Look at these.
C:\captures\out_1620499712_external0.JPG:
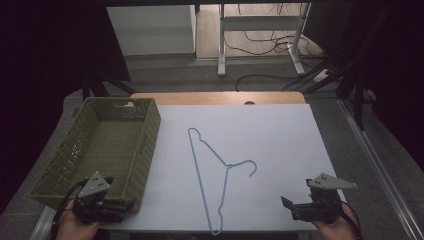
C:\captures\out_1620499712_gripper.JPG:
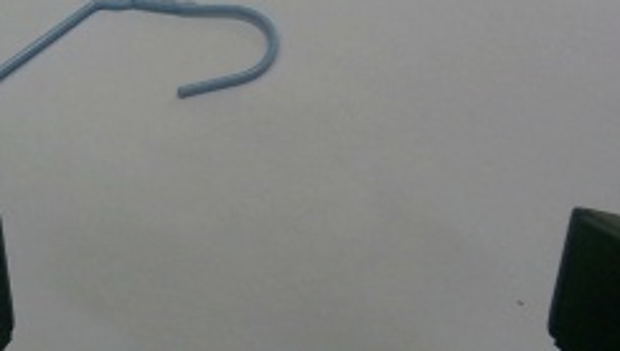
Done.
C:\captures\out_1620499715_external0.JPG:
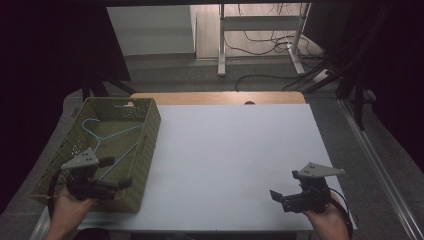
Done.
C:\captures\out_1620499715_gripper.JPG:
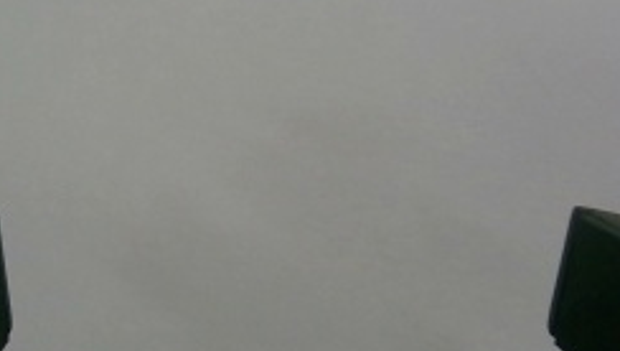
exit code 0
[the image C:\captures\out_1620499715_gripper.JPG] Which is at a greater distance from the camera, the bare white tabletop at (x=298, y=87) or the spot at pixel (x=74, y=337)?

The bare white tabletop at (x=298, y=87).

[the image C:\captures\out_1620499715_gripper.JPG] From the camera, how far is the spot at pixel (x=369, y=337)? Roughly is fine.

Approximately 0.21 m.

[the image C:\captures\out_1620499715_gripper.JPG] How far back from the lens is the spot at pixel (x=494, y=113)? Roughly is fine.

Close to 0.27 m.

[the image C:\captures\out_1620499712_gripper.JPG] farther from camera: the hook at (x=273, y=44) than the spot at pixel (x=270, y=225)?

yes

